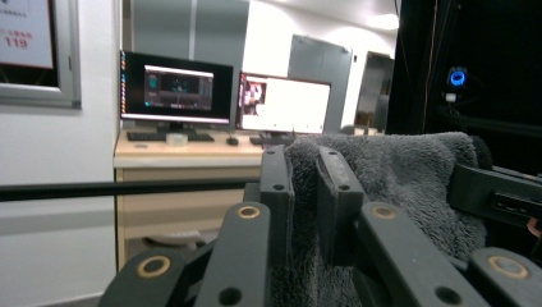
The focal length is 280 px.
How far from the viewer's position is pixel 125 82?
1.45 metres

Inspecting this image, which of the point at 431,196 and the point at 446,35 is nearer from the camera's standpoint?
the point at 431,196

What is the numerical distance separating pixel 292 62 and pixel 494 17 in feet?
9.49

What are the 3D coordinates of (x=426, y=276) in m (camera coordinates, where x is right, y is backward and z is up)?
(0.028, -0.049, -0.022)

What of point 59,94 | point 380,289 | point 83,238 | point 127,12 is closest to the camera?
point 380,289

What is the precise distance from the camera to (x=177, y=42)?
1702 millimetres

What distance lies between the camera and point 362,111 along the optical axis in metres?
4.51

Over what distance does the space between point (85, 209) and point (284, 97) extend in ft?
3.99

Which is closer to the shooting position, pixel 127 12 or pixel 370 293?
pixel 370 293

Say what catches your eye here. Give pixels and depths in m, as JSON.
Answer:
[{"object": "towel", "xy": [395, 186], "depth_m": 0.146}]

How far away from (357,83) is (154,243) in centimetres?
385.4

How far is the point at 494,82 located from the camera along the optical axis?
122.9 cm

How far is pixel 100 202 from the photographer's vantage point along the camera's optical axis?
1.15 metres

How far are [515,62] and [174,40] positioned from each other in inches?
68.24

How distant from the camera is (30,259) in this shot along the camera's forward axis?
3.561ft

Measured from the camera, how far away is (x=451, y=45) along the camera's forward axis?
1351 mm

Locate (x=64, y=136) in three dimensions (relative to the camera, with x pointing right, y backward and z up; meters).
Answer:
(-0.775, -1.030, 0.065)

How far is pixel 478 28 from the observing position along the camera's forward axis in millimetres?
1250
